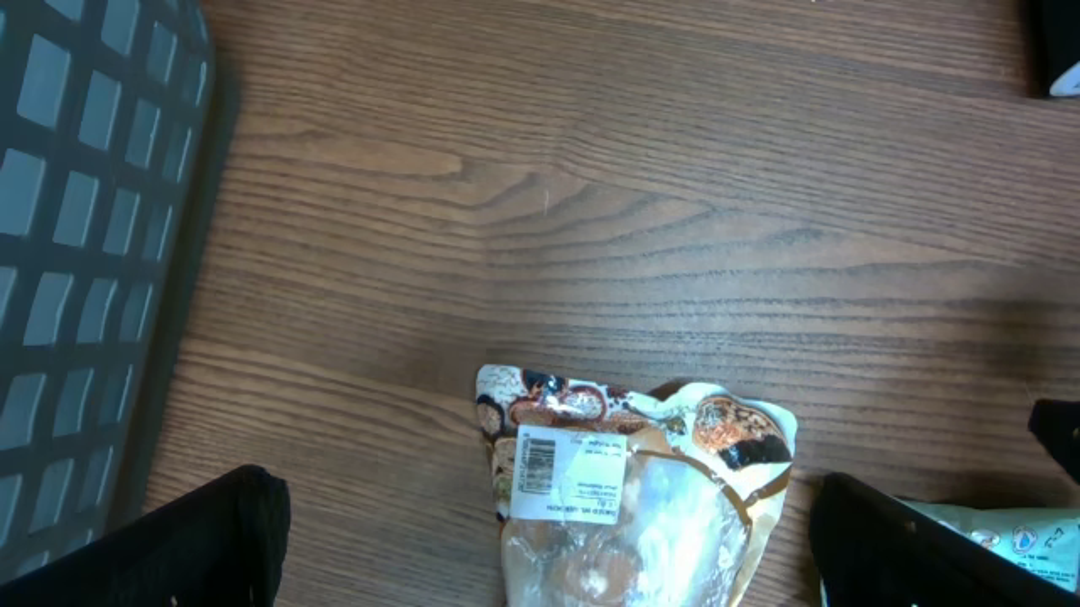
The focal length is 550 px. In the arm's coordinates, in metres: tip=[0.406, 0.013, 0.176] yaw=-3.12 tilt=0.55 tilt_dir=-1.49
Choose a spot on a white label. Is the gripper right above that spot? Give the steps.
White label: pixel (567, 462)
Going straight down, the gripper lands at: (554, 410)
Error right in the picture ≈ 0.007 m
Error up in the picture ≈ -0.022 m
Picture right, in the arm's axes = (cos(yaw), sin(yaw)) = (cos(-3.12), sin(-3.12)) = (-1.000, -0.022)
Picture up, in the arm's axes = (-sin(yaw), cos(yaw)) = (0.022, -1.000)
Move = error right × picture right + error up × picture up = 0.007 × (-1.000, -0.022) + (-0.022) × (0.022, -1.000) = (-0.007, 0.022) m
Target = tip + move = (0.406, 0.013) + (-0.007, 0.022) = (0.399, 0.035) m
Length of the move = √((-0.007)² + 0.022²) = 0.023 m
Lined up (within 0.02 m)? 0.023 ≥ 0.02, so no
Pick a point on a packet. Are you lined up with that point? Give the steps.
Packet: pixel (638, 479)
Going straight down, the gripper lands at: (554, 410)
Error right in the picture ≈ 0.038 m
Error up in the picture ≈ -0.031 m
Picture right, in the arm's axes = (cos(yaw), sin(yaw)) = (cos(-3.12), sin(-3.12)) = (-1.000, -0.022)
Picture up, in the arm's axes = (-sin(yaw), cos(yaw)) = (0.022, -1.000)
Move = error right × picture right + error up × picture up = 0.038 × (-1.000, -0.022) + (-0.031) × (0.022, -1.000) = (-0.039, 0.030) m
Target = tip + move = (0.406, 0.013) + (-0.039, 0.030) = (0.367, 0.043) m
Length of the move = √((-0.039)² + 0.030²) = 0.049 m
Lined up (within 0.02 m)? 0.049 ≥ 0.02, so no
